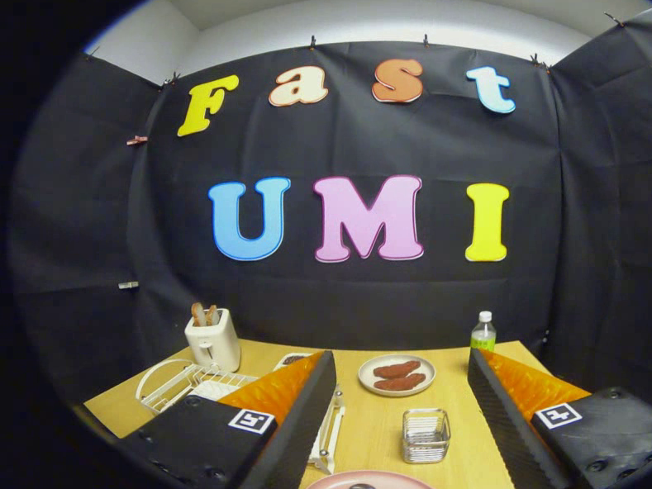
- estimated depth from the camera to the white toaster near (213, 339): 24.7 inches
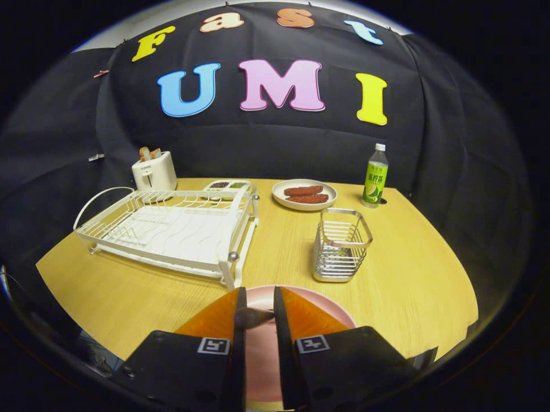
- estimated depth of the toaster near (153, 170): 19.3 inches
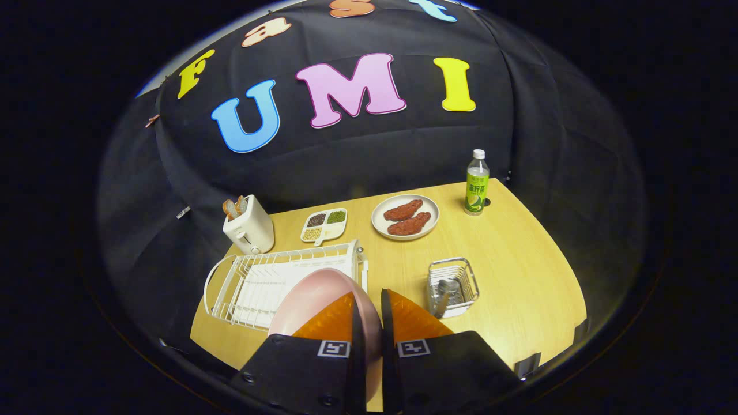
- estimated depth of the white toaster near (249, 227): 18.6 inches
